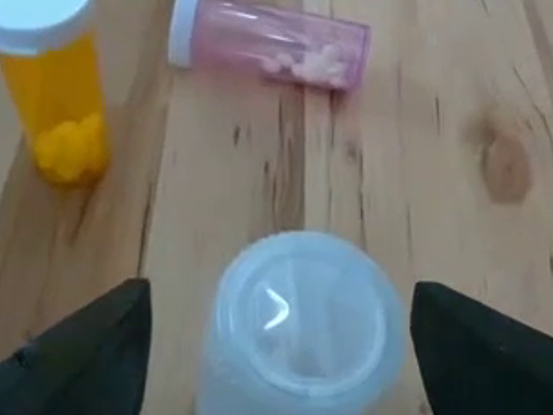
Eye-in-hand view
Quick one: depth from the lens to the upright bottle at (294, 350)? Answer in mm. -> About 98 millimeters.
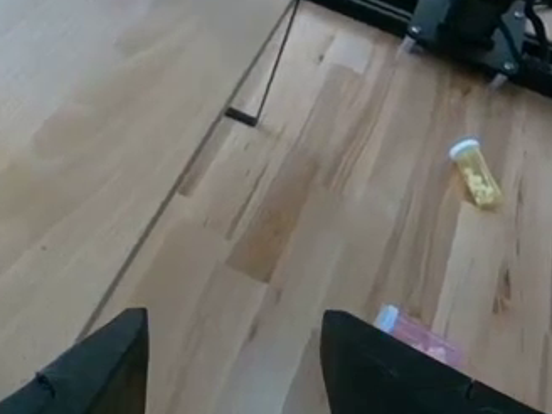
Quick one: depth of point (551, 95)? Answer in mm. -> About 666 millimeters.
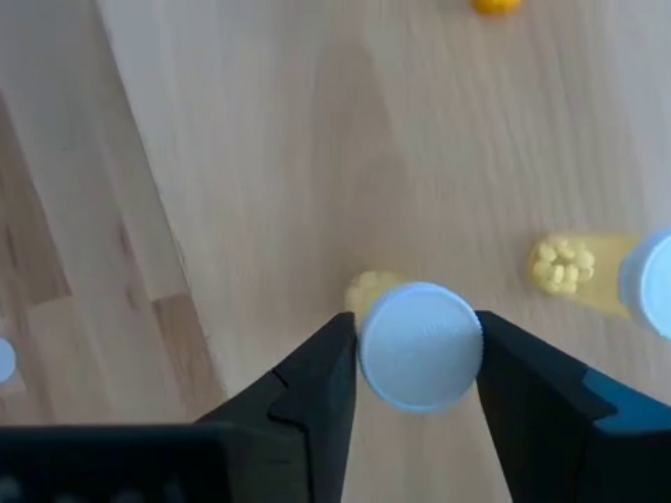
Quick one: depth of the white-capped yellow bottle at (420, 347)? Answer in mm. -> About 92 millimeters.
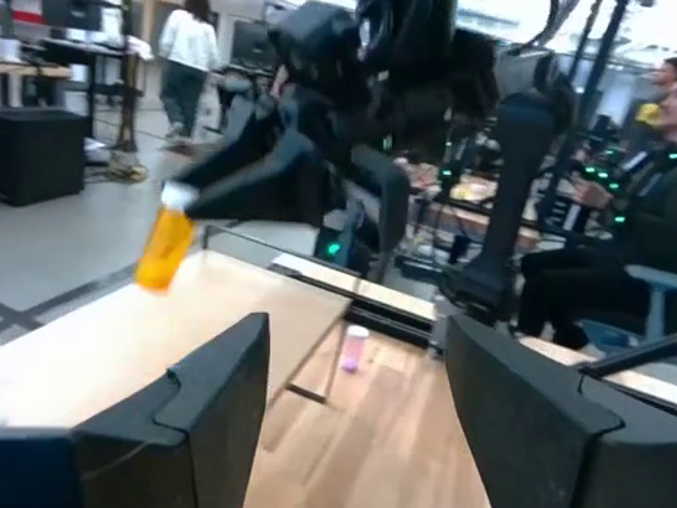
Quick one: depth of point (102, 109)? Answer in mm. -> About 4917 millimeters.
